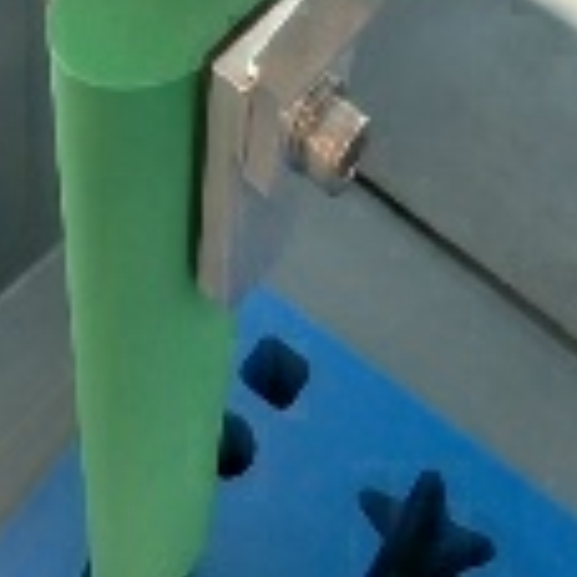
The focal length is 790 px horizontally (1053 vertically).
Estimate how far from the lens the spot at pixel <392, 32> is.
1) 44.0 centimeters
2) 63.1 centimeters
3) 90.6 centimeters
1
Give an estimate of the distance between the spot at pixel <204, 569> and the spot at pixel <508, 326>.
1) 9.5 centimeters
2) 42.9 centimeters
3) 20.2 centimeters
3
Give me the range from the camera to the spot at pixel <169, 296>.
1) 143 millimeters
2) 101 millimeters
1
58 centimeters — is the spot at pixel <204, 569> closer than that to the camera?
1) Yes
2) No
1
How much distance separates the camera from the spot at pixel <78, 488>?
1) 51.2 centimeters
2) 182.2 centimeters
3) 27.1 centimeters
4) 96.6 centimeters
3
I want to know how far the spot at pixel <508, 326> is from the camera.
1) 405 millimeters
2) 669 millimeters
1
